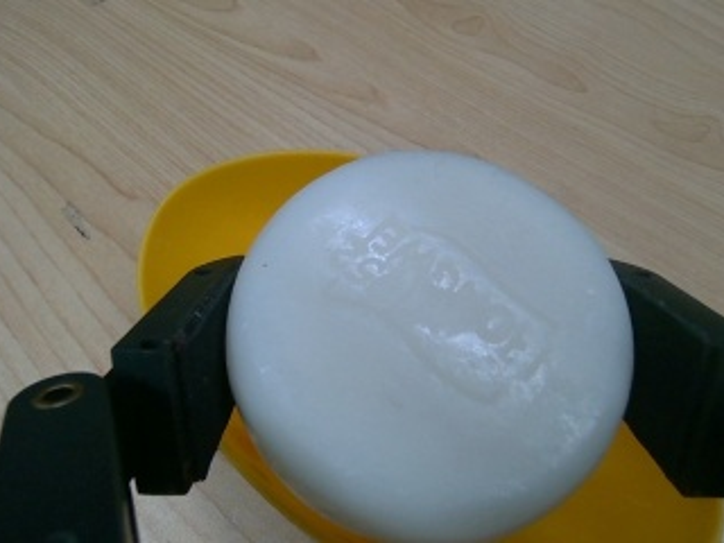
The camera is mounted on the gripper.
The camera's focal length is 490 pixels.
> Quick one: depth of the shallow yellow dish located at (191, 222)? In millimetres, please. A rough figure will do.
I'd say 101 mm.
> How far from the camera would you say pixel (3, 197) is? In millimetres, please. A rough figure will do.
Its depth is about 185 mm.
